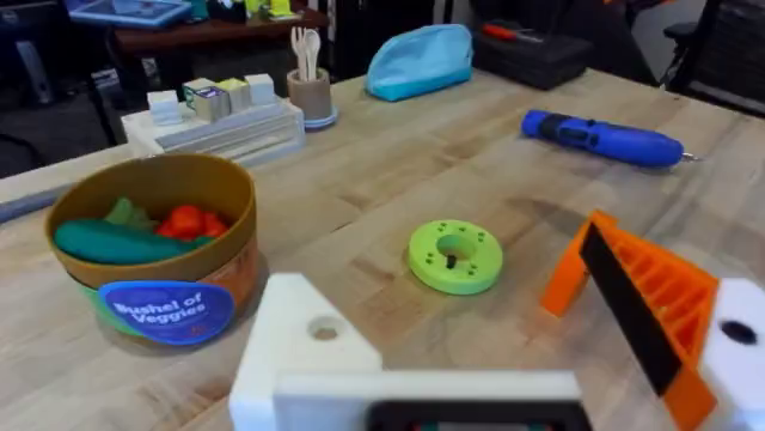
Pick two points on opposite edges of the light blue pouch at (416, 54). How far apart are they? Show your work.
Real span ≈ 9.8 cm
Edges: (410, 31), (426, 92)
Span in the image = √((426 − 410)² + (92 − 31)²) = 63 px
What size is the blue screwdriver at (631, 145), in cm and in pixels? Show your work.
Real span ≈ 25.2 cm
Edges: (521, 125), (700, 158)
Span in the image = √((700 − 521)² + (158 − 125)²) = 182 px
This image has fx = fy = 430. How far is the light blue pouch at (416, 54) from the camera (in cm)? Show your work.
Depth = focal length × real span ÷ span in the image = 430 × 9.8 ÷ 63 = 66.9 cm
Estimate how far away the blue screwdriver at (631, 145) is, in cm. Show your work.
Depth = focal length × real span ÷ span in the image = 430 × 25.2 ÷ 182 = 59.5 cm
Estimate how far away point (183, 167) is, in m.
0.368
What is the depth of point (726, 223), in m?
0.495
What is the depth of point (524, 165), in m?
0.576
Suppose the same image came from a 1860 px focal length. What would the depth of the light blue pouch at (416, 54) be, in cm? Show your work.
Depth = focal length × real span ÷ span in the image = 1860 × 9.8 ÷ 63 = 289.3 cm
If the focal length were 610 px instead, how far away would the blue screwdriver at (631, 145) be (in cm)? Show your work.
Depth = focal length × real span ÷ span in the image = 610 × 25.2 ÷ 182 = 84.5 cm
